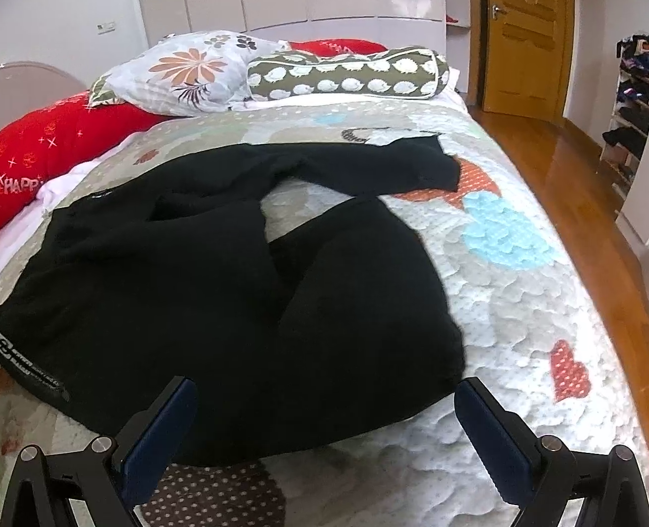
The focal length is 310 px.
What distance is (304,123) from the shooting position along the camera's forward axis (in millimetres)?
432

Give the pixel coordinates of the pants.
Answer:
(228, 285)

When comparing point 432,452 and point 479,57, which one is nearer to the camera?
point 432,452

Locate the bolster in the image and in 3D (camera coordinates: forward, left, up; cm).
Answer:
(348, 74), at (51.2, -4.5, 36.8)

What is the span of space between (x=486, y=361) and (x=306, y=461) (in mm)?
108

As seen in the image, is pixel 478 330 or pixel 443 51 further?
pixel 443 51

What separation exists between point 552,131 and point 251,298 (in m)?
2.85

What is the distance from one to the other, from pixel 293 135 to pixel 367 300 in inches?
12.32

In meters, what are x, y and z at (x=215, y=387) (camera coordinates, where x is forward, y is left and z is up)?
(0.138, 0.055, -0.062)

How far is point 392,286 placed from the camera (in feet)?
0.49

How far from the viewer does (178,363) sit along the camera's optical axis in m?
0.15

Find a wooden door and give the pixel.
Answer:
(525,27)

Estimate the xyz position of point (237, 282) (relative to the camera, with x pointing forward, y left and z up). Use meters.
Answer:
(0.175, 0.051, -0.011)

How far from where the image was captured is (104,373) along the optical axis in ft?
0.49

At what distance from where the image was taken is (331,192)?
26.0cm

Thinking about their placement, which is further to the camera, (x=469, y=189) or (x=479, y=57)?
(x=479, y=57)

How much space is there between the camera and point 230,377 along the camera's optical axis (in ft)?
0.46

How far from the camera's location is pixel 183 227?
20.1 cm

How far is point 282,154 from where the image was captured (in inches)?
9.80

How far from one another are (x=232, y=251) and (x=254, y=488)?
134 millimetres
